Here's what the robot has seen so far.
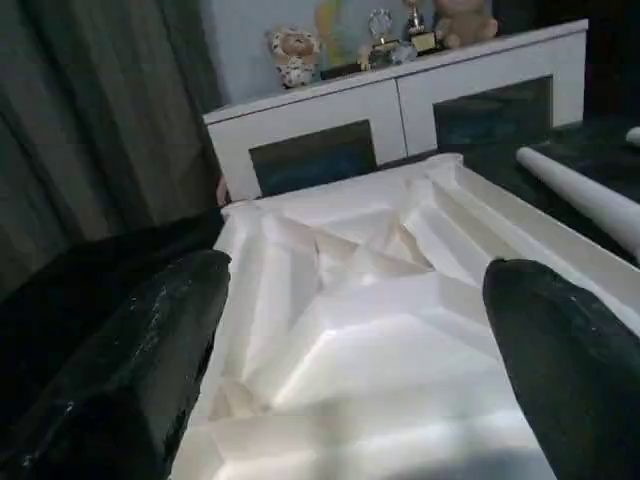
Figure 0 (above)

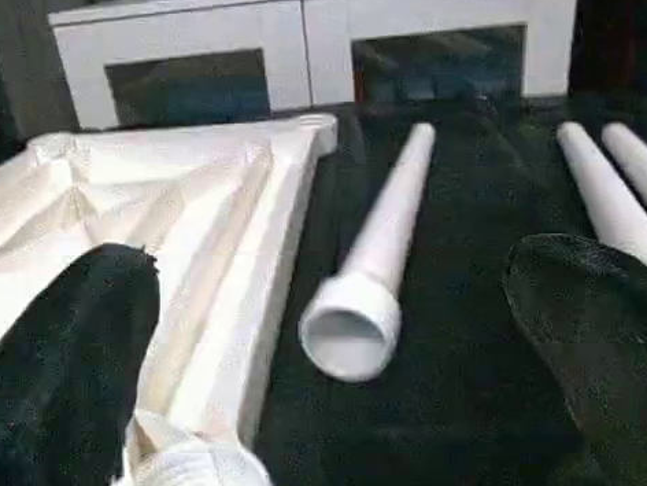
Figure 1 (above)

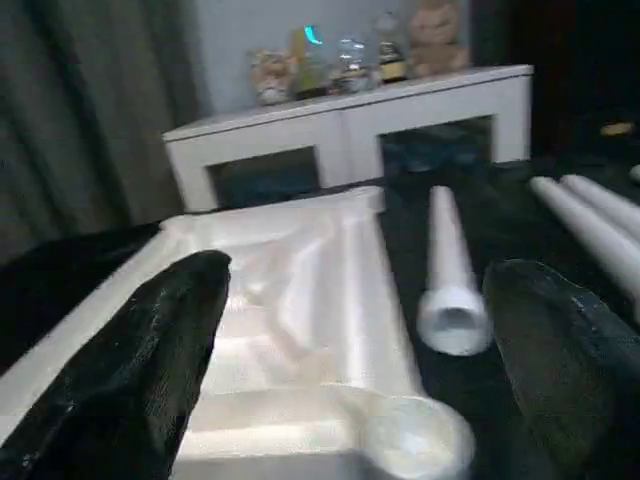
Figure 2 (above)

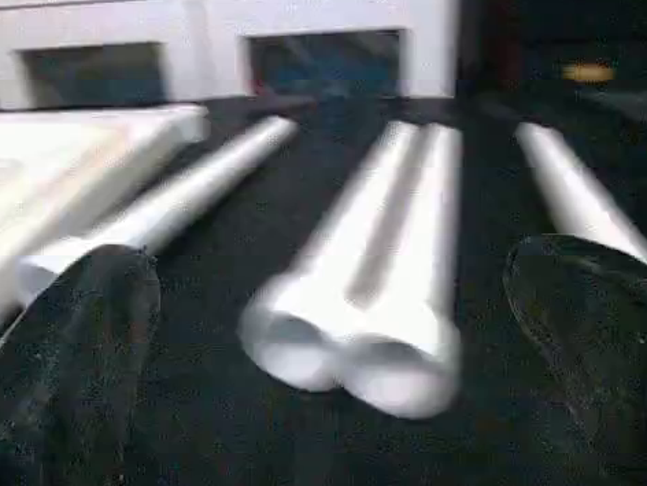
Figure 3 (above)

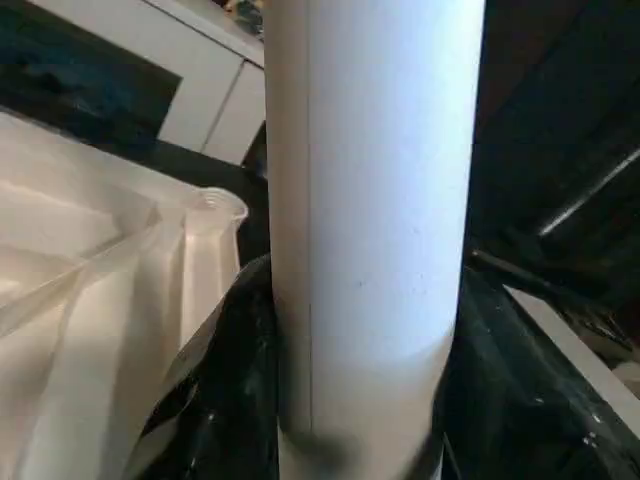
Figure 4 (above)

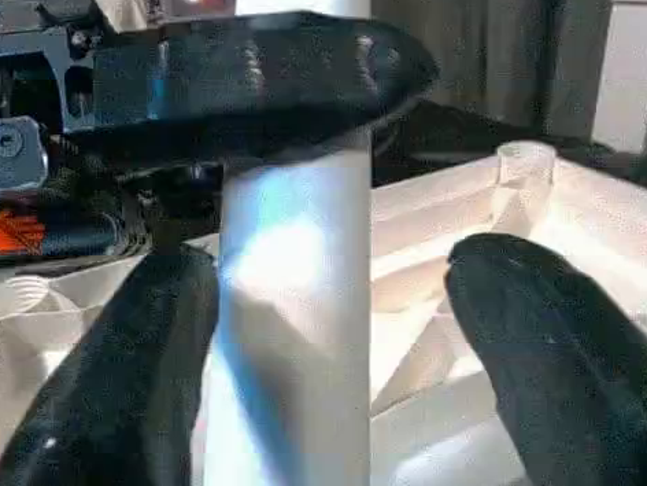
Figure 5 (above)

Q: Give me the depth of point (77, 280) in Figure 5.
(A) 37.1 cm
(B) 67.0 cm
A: (A) 37.1 cm
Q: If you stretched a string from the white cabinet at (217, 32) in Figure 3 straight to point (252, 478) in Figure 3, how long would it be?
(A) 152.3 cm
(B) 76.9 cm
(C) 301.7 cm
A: (B) 76.9 cm
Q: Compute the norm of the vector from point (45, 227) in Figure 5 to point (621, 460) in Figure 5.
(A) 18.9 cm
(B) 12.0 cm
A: (B) 12.0 cm
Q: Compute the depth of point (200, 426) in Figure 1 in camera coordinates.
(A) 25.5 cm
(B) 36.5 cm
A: (A) 25.5 cm
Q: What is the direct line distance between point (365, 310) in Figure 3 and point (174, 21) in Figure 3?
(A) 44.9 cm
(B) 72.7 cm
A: (B) 72.7 cm
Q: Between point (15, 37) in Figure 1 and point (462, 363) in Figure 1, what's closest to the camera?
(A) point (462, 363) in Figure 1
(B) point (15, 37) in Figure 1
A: (A) point (462, 363) in Figure 1
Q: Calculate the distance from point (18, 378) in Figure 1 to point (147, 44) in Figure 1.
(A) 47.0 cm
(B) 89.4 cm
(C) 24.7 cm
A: (B) 89.4 cm
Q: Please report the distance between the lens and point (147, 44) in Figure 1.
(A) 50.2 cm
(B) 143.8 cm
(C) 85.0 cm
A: (C) 85.0 cm
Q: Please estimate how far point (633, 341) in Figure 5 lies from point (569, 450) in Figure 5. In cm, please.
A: 1.8 cm
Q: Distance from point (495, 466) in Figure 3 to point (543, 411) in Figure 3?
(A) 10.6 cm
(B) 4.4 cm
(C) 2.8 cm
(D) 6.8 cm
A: (B) 4.4 cm
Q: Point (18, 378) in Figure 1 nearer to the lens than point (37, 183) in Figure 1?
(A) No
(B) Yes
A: (B) Yes
